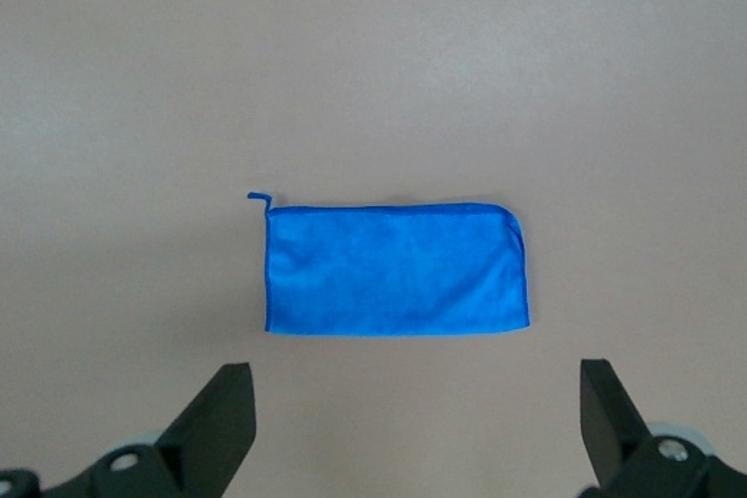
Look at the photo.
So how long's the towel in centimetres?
29.8 centimeters
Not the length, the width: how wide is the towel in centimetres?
15.3 centimeters
